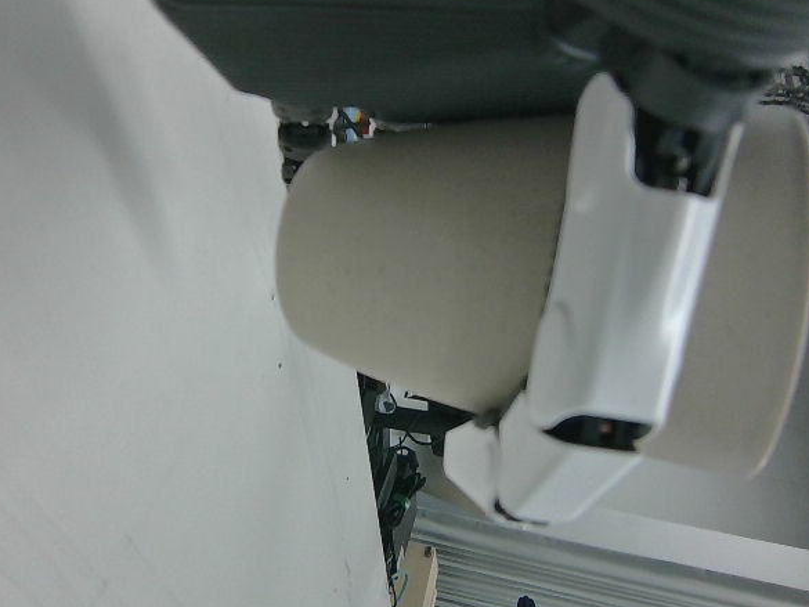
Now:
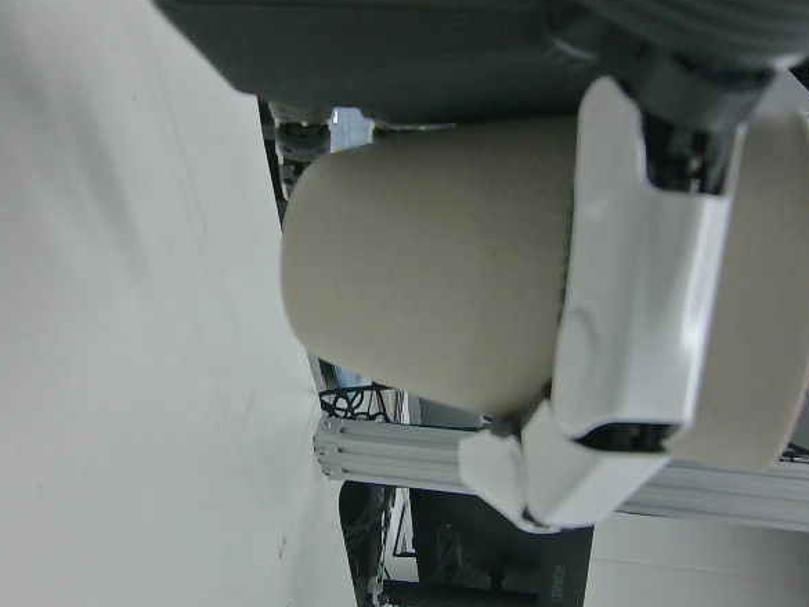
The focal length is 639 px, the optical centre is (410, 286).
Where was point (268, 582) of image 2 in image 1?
[270, 329]
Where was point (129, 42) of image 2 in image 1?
out of view
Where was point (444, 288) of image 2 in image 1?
moved
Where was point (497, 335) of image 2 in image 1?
moved
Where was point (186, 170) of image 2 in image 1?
out of view
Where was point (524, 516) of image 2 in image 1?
on the gripper
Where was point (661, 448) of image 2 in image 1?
on the gripper
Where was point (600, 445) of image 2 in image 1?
on the gripper
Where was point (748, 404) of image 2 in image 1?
moved
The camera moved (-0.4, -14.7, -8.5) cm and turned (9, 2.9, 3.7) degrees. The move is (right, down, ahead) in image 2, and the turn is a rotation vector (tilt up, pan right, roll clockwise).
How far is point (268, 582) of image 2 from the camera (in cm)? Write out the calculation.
Match in image 1: (270, 329)
Lens distortion: small
Without the rotation = (270, 329) rotated by (-9, -2.9, -3.7) degrees = (238, 443)
Shift in y = 443 − 582 = -139 px
Pixels from centre = 443 − 286 = 157 px
Depth = (focal length × move down − pixels from centre × move ahead) / shift = (639 × (-14.7) − 157 × (-8.5)) / (-139) = (-9393.3 − (-1334.5)) / (-139) = -8058.8 / (-139) = 58.0 cm
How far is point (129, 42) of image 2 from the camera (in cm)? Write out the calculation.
Match in image 1: out of view, so can't triangulate
Depth ≈ 34.3 cm
